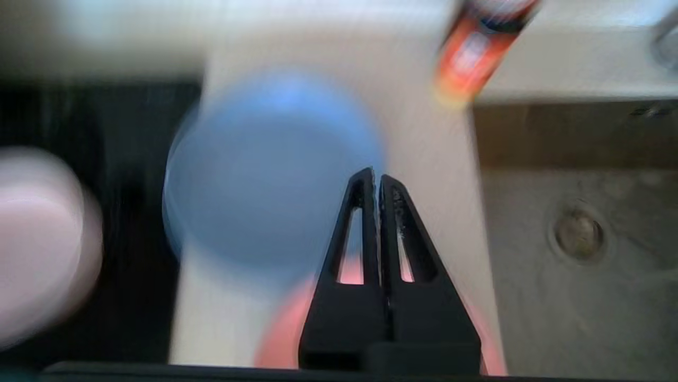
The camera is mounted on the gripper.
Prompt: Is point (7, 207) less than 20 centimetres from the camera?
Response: no

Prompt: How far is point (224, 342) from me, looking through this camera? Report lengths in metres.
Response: Approximately 0.302 metres.

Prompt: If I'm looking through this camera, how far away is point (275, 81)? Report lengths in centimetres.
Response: Roughly 38.3 centimetres from the viewpoint.

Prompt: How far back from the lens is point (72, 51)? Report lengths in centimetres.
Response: Maybe 40.7 centimetres.

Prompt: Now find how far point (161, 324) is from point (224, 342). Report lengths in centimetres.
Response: It's about 6.1 centimetres.

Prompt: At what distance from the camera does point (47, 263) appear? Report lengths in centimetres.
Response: It's 31.8 centimetres away.

